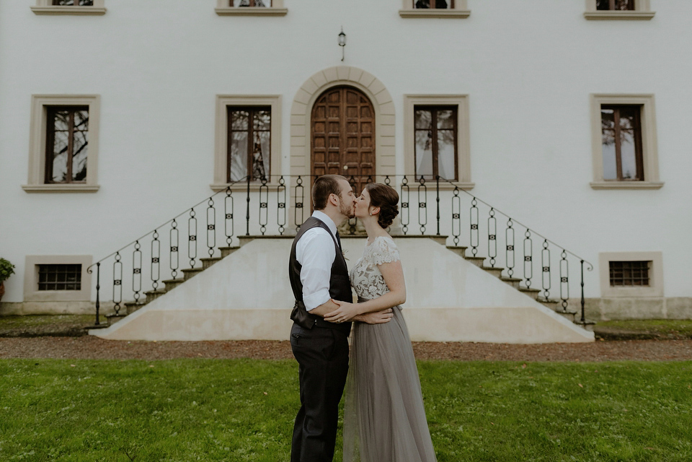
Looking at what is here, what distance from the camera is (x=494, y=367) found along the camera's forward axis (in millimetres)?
5508

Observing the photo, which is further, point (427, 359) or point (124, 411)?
point (427, 359)

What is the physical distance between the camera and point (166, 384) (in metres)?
4.73

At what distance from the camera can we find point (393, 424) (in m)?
2.65

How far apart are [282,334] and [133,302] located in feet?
8.75

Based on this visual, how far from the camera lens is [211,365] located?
18.0 ft

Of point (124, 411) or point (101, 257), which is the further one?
point (101, 257)

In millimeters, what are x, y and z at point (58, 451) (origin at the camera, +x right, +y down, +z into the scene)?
(-2137, 1634, 3230)

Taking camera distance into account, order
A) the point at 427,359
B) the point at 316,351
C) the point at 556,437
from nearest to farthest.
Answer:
the point at 316,351
the point at 556,437
the point at 427,359

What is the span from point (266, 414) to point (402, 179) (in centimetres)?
590

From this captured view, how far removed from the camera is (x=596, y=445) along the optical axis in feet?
11.0

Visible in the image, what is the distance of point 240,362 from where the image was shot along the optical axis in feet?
18.5

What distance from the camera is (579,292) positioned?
344 inches

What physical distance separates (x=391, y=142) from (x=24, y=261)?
7.68 meters

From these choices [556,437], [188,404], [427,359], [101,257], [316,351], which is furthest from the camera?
[101,257]

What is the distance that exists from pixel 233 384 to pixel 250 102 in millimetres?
6044

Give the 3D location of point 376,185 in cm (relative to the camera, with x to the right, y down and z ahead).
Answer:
(21, -30, 292)

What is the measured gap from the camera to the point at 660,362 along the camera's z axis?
18.8 ft

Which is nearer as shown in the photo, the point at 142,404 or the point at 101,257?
the point at 142,404

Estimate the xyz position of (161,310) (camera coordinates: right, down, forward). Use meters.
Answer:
(-3.01, 1.29, 7.11)

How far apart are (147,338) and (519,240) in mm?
7116

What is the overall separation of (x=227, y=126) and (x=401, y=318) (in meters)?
7.34

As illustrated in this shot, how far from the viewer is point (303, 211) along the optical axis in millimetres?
8875
